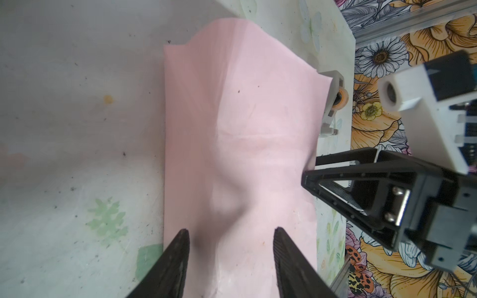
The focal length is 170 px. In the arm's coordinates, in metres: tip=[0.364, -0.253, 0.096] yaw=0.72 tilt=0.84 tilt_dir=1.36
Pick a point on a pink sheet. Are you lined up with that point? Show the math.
Pink sheet: at (246, 95)
Spot straight below the gripper: (224, 236)
Offset right in the picture ≈ 0.008 m
Offset up in the picture ≈ 0.076 m
Picture right, in the arm's axes = (cos(yaw), sin(yaw)) = (cos(0.72), sin(0.72)) = (0.752, 0.659)
Picture up, in the arm's axes = (-sin(yaw), cos(yaw)) = (-0.659, 0.752)
Move = offset right · picture right + offset up · picture up = 0.008 · (0.752, 0.659) + 0.076 · (-0.659, 0.752) = (-0.044, 0.062) m
New position = tip + move = (0.364, -0.253) + (-0.044, 0.062) = (0.320, -0.191) m
Length of the move = √((-0.044)² + 0.062²) = 0.076 m
Lined up (within 0.02 m)? 0.076 ≥ 0.02, so no
